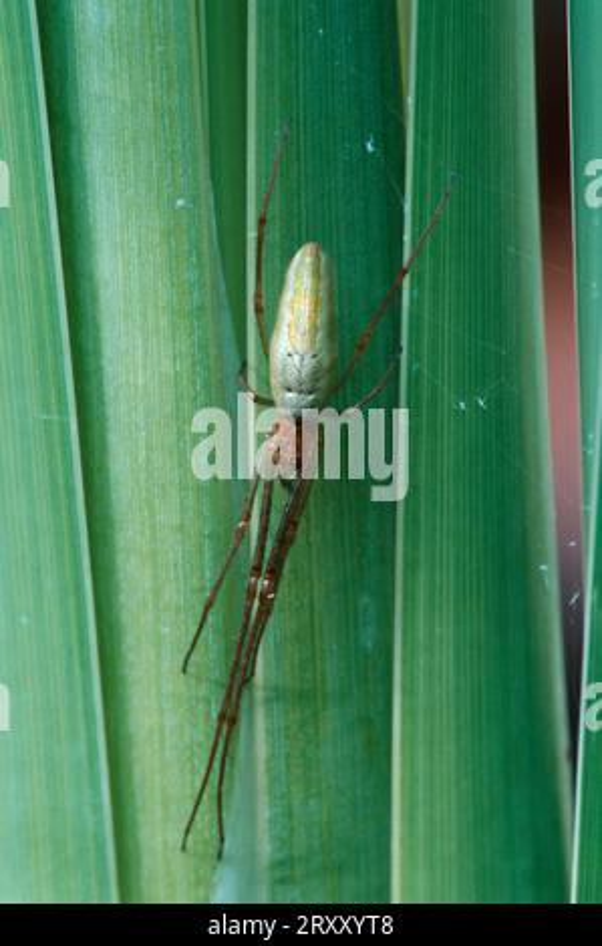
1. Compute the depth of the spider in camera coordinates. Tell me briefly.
The camera is 0.073 m from the spider.
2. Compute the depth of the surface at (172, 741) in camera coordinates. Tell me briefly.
The camera is 0.069 m from the surface at (172, 741).
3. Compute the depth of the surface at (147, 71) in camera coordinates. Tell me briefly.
The camera is 0.064 m from the surface at (147, 71).
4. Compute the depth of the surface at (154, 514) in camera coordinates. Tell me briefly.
The camera is 0.068 m from the surface at (154, 514).
